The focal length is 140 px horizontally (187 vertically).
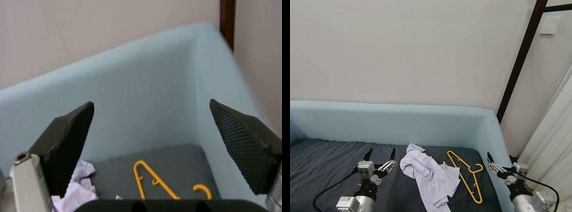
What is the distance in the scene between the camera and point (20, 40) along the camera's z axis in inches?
25.10

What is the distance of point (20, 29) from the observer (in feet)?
2.038

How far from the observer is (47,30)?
0.620m

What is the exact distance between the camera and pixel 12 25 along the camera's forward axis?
2.023 ft

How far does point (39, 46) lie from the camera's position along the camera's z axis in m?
0.647

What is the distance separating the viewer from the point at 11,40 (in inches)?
25.13

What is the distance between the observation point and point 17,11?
594 mm

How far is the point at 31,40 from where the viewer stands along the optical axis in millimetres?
637
